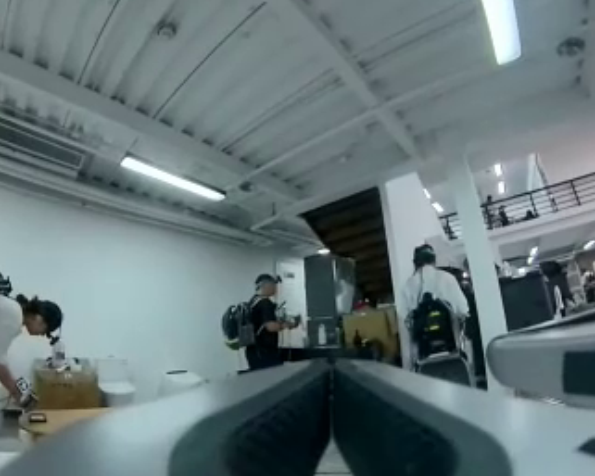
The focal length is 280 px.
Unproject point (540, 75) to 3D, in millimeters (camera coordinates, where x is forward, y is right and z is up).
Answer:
(1639, 2063, 1413)

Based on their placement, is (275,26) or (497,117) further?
(497,117)

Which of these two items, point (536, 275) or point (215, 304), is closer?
point (536, 275)

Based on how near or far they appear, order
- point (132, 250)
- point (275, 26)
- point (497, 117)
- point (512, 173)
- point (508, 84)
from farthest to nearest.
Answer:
point (512, 173), point (132, 250), point (497, 117), point (508, 84), point (275, 26)

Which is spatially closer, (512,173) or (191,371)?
(191,371)

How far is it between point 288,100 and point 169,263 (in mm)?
2705

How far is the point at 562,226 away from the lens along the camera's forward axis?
190.00 inches

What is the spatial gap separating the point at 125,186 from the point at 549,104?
4932 millimetres

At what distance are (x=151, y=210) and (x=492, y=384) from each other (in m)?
4.03

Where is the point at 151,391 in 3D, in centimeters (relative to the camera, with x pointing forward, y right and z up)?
(306.2, -181.9, -187.8)

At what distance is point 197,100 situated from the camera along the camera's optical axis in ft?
7.05

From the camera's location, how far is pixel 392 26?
4.873ft

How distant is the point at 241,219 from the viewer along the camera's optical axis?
4.42 m

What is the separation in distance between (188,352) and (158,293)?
0.88 meters

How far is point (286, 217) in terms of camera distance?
4058 millimetres

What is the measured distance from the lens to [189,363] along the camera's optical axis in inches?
139.93

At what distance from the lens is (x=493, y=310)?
6.428 feet

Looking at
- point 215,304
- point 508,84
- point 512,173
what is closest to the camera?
point 508,84

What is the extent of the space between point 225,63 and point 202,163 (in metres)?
1.13

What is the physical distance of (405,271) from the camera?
2941mm

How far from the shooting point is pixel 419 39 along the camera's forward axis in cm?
155.2

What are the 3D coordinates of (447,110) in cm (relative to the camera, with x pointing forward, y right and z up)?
(222.6, 139.1, 120.8)

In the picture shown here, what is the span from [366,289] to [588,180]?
6.22 meters
